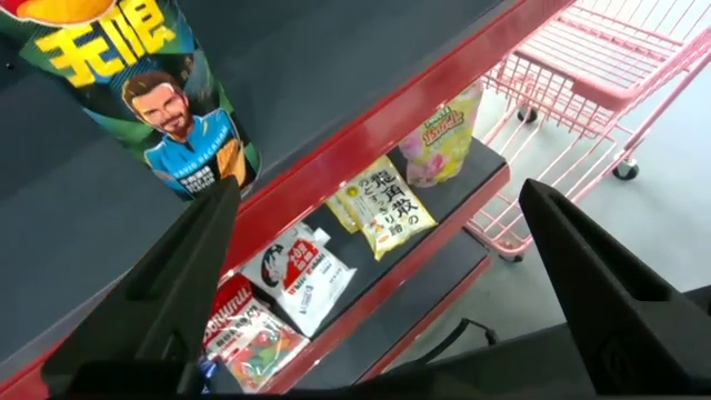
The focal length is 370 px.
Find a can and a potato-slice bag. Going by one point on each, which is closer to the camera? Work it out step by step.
Can: at (117, 49), depth ≈ 15.4 cm
Potato-slice bag: at (386, 209), depth ≈ 67.6 cm
Compare the depths: 15.4 < 67.6
Closer: can
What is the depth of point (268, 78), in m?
0.32
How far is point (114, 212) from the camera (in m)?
0.27
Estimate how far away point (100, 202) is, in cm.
27.7
